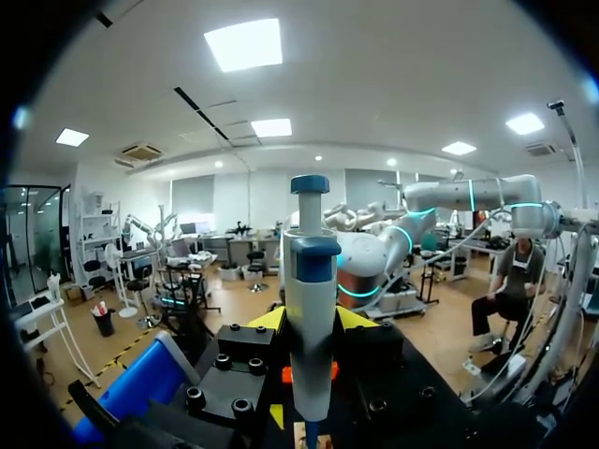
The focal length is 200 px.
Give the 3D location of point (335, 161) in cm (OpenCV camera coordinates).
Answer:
(63.9, -176.5, 456.9)

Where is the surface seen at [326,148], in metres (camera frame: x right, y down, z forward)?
(0.333, -1.681, 3.629)

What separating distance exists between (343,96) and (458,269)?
3597mm

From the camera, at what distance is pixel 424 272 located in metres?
2.223

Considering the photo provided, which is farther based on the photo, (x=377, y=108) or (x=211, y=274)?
(x=211, y=274)

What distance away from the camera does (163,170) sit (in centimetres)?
369.3

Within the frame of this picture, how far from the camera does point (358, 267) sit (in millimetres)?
338

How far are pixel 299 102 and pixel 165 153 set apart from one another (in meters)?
2.987

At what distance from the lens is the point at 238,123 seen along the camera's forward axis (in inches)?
97.95

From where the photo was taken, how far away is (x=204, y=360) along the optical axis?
459 millimetres

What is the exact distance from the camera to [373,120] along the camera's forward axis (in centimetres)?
252.4

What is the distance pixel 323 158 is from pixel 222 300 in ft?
11.708

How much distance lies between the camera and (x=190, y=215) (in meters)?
5.113

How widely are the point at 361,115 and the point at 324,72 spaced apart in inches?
43.57

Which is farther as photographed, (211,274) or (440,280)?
(211,274)

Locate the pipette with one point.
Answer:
[311, 271]

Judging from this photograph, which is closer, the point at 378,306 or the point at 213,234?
the point at 378,306

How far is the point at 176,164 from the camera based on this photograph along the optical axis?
3.468 metres
